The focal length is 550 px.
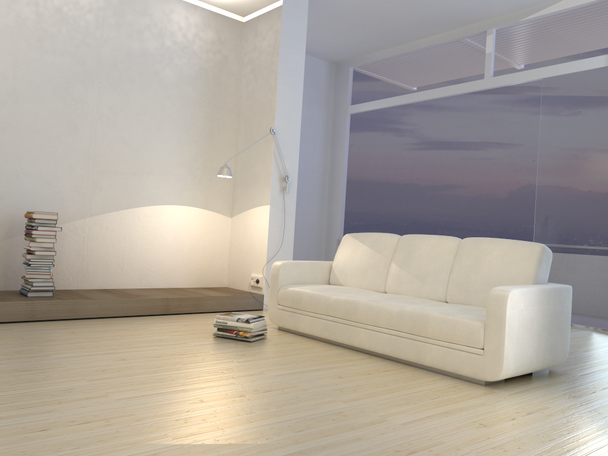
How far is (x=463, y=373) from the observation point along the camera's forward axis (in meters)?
3.19

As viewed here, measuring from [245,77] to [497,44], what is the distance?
11.5ft

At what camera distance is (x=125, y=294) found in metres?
4.96

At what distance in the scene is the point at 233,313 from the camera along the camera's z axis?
166 inches

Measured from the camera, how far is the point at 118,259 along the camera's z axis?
5.34 metres

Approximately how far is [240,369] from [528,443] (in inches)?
61.9

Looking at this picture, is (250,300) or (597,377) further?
(250,300)

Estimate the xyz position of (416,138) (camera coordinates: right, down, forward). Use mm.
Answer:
(2406, -1905, 11690)

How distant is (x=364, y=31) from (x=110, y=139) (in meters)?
3.82

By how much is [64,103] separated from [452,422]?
431 cm

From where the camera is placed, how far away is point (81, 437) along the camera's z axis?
201 centimetres

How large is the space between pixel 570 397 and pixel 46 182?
4.42m

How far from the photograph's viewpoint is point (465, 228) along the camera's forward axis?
37.7 ft

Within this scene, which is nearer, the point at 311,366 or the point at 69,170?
the point at 311,366

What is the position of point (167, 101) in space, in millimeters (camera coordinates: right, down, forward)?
(-1410, -1308, 5634)

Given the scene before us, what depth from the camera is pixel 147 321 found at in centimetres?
452

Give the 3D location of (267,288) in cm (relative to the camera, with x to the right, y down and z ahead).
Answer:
(-38, 62, 565)

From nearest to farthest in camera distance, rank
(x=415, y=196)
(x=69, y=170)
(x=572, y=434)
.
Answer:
(x=572, y=434), (x=69, y=170), (x=415, y=196)

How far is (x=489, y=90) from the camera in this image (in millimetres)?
11878

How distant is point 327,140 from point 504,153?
4.65 meters

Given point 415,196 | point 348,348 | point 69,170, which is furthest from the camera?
point 415,196

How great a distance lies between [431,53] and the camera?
25.5 feet

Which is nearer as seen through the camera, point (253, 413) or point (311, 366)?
point (253, 413)
